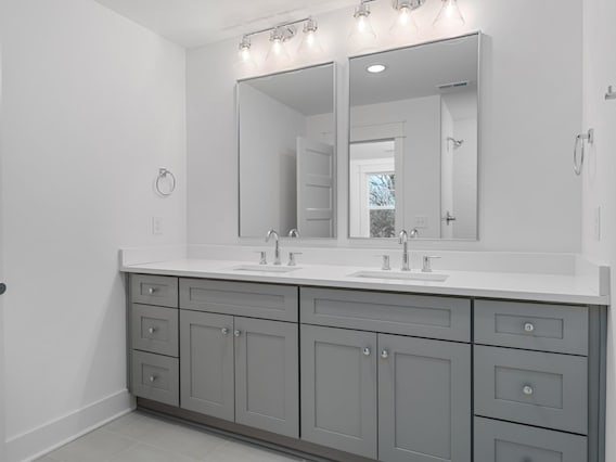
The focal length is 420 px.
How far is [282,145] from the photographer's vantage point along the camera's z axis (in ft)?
8.84

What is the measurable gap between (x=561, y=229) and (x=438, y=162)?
67cm

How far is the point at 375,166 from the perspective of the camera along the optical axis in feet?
8.02

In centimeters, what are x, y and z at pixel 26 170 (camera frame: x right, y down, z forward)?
(-137, -29, 200)

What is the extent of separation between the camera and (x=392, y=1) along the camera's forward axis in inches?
93.0

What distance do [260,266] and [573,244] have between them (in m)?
1.64

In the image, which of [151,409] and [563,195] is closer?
[563,195]

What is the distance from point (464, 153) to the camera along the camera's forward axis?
7.31 ft

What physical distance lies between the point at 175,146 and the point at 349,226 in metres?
1.38

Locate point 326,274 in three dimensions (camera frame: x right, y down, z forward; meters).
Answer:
(0.09, 0.22, 2.10)

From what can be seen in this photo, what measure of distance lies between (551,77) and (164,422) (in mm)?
2754

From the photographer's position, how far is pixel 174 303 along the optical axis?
2.35m

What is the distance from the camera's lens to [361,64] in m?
2.45

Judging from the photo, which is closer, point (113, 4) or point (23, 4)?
point (23, 4)

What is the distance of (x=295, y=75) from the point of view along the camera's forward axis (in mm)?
2663

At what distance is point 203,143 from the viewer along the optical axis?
2986 mm

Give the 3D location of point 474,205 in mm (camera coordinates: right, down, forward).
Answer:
(866, -133, 2218)

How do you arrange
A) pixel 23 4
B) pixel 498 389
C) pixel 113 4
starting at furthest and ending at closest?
pixel 113 4 → pixel 23 4 → pixel 498 389

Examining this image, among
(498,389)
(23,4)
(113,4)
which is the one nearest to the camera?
(498,389)

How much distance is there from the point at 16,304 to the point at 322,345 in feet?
4.82

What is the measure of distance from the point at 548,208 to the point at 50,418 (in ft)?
8.83

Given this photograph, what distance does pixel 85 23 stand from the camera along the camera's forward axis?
90.5 inches

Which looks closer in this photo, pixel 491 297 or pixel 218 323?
pixel 491 297
